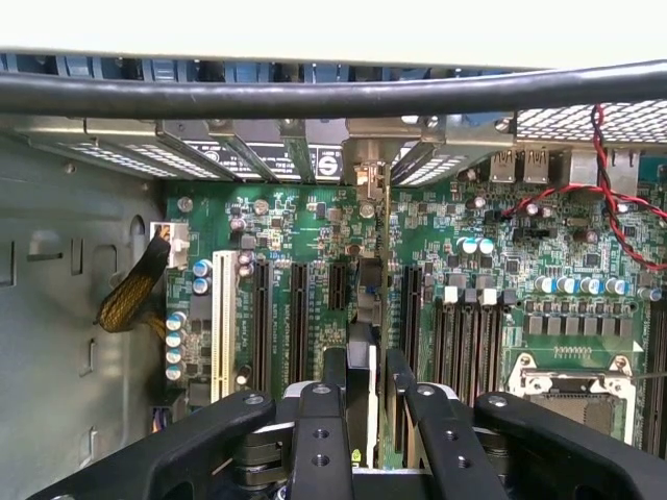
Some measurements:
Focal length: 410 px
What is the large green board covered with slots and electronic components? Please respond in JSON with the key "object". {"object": "motherboard"}
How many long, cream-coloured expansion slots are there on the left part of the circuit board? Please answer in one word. One
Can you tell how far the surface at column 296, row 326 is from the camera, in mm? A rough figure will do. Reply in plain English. The depth of the surface at column 296, row 326 is 226 mm.
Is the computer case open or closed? The computer case is open.
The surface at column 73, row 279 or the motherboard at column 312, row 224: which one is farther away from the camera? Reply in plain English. Given the surface at column 73, row 279 and the motherboard at column 312, row 224, the farther one from the lens is the motherboard at column 312, row 224.
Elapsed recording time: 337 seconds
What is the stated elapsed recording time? 337 seconds
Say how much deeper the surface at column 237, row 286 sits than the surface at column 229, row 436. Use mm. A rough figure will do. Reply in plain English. The range offset of the surface at column 237, row 286 beyond the surface at column 229, row 436 is 130 mm.
